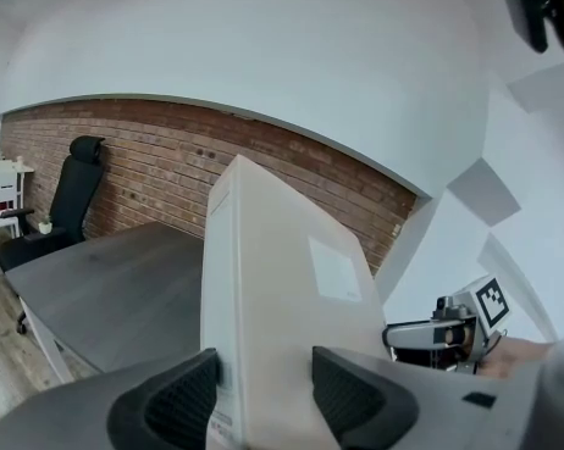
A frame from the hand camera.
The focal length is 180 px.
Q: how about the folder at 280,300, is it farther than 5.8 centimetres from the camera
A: yep
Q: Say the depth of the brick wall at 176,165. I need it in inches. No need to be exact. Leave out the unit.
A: 36
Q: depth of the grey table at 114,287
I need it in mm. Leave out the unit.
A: 378
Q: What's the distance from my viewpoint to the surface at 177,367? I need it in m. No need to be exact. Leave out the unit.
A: 0.05
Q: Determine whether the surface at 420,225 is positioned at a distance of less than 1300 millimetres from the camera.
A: yep
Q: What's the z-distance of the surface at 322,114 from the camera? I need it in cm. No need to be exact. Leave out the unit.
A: 74
